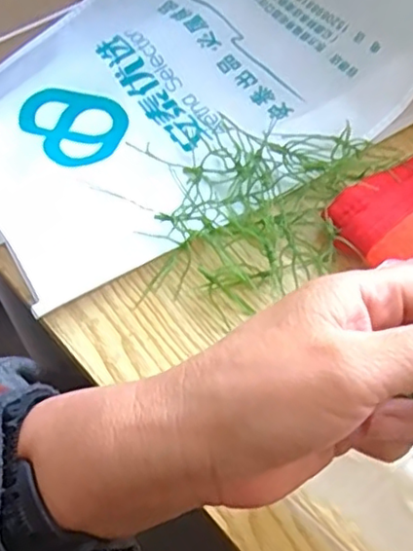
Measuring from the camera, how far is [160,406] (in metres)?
0.211

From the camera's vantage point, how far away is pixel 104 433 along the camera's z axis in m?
0.211

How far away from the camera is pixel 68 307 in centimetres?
40.8

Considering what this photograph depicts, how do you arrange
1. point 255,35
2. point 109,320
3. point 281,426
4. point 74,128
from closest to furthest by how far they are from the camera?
point 281,426
point 109,320
point 74,128
point 255,35

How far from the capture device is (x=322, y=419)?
0.194m

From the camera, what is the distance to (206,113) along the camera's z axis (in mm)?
500

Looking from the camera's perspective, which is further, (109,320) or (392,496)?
(109,320)

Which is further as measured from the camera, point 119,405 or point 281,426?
point 119,405

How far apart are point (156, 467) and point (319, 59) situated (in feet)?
1.337

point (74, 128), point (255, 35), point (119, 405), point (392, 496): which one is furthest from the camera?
point (255, 35)

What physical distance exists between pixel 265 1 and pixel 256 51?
0.057 m

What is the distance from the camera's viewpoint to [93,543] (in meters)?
0.234

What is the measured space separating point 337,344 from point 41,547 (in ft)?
0.426

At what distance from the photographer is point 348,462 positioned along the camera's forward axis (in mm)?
286

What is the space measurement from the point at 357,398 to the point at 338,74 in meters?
0.376

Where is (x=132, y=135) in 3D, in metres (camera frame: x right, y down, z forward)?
(-0.058, -0.109, 0.480)

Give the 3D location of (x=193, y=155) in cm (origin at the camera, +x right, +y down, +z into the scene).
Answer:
(-1.1, -9.1, 47.0)

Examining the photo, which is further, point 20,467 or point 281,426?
point 20,467

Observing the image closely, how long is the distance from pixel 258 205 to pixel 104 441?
260mm

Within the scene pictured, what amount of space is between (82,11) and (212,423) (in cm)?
49.8

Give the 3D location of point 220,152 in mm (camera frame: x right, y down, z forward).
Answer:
(10, -90, 454)

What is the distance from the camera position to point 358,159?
464 mm

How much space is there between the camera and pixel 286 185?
0.446 meters
